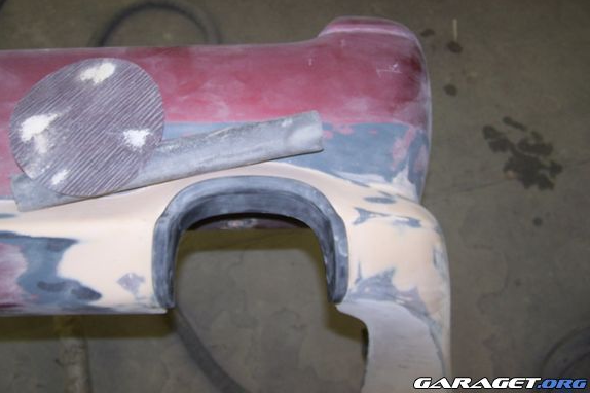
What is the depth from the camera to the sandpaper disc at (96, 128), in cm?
69.4
